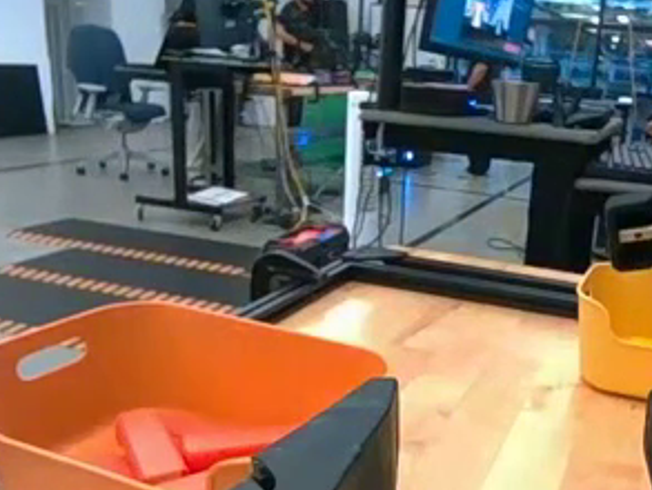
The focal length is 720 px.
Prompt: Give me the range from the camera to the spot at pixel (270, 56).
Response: The depth is 459.9 cm.

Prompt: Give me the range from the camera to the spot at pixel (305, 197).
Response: The depth is 475.4 cm.

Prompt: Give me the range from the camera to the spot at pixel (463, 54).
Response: The depth is 145.1 cm.

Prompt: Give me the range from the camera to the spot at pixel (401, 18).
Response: The depth is 144.4 cm.

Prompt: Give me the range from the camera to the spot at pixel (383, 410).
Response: The depth is 9.2 cm.

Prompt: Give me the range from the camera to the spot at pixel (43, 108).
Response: The depth is 625.9 cm.

